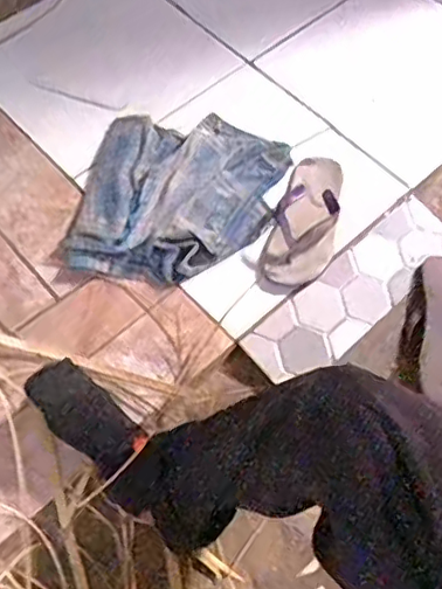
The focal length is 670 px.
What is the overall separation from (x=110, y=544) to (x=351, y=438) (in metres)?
0.46

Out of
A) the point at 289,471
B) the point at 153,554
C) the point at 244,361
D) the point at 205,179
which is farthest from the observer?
the point at 205,179

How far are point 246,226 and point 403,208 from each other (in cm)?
25.6

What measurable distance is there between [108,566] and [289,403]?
0.41m

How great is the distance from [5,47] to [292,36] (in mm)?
584

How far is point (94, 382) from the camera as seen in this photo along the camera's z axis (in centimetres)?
92.9

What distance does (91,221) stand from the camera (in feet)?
3.46

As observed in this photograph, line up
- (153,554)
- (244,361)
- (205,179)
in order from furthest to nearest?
1. (205,179)
2. (244,361)
3. (153,554)

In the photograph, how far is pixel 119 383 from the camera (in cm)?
93.6

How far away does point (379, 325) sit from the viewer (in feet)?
3.22

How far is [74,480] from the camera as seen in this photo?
0.88 metres

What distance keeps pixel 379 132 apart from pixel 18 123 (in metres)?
0.84

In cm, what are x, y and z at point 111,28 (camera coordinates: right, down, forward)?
(-20.0, -49.1, 124.8)

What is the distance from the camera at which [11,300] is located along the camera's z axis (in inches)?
40.06

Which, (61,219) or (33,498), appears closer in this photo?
(33,498)

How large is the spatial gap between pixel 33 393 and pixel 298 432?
0.41m

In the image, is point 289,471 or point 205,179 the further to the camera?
point 205,179

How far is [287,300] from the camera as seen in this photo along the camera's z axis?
98.8 cm

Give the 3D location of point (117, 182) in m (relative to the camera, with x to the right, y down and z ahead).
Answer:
(-0.164, -0.179, 1.082)

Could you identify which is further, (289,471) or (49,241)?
(49,241)

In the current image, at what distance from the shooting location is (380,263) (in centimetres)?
101.7

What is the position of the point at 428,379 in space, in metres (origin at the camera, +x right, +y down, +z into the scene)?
(0.306, 0.125, 0.960)

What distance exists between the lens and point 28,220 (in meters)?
1.07
